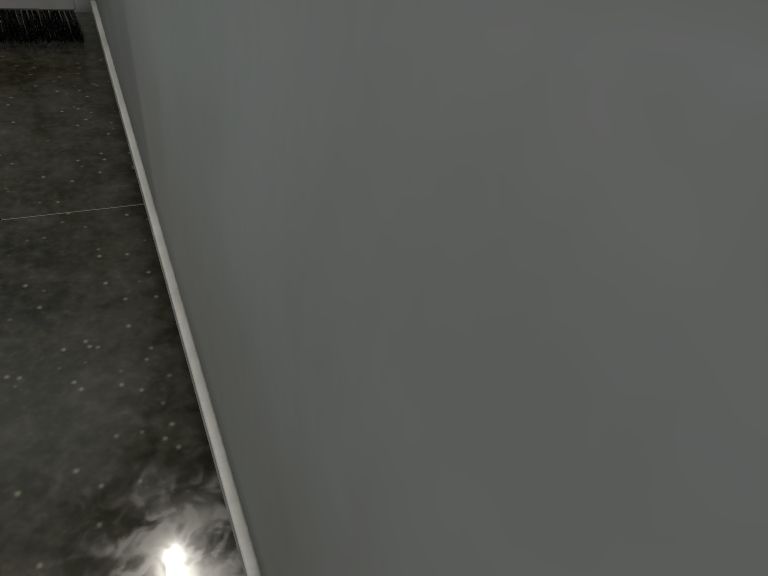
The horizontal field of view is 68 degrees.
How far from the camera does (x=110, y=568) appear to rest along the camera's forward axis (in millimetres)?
586

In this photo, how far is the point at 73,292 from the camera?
839 millimetres

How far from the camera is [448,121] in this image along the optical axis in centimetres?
13.3

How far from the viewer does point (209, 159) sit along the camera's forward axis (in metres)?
0.42

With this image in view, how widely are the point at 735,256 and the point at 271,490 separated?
1.373ft

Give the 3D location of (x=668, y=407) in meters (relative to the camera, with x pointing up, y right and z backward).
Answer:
(-0.019, 0.046, -0.092)

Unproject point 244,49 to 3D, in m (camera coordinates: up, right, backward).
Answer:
(0.118, -0.069, -0.282)

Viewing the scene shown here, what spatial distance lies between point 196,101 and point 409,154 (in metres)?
0.33

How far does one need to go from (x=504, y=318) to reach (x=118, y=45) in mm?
1173

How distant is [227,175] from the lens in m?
0.38

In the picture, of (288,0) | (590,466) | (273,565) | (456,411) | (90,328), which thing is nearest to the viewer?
(590,466)

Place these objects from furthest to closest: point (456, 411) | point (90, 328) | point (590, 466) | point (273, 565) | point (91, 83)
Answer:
point (91, 83), point (90, 328), point (273, 565), point (456, 411), point (590, 466)

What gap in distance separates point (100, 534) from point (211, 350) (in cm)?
22.6

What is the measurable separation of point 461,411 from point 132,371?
0.71m

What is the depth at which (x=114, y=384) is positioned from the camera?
740 mm

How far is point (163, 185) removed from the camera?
30.48 inches

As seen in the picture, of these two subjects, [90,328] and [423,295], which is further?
[90,328]

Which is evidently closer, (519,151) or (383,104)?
(519,151)

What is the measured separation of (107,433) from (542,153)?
2.354 feet

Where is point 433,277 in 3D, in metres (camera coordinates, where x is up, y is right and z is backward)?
(0.003, 0.013, -0.153)

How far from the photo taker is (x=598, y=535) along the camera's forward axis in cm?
11.2

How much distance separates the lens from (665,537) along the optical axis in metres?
0.10

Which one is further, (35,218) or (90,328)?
(35,218)
